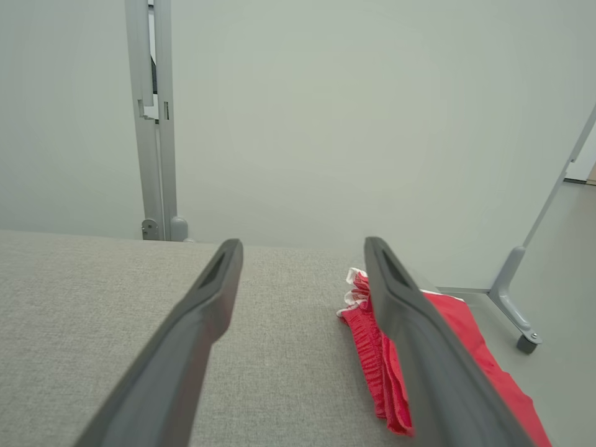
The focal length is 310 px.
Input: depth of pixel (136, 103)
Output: 23.4 inches.
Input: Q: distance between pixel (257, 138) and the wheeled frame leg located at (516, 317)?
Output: 36.0 inches.
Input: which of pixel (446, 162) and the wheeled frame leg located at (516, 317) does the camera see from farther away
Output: The wheeled frame leg located at (516, 317).
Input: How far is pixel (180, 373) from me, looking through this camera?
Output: 2.5 inches.
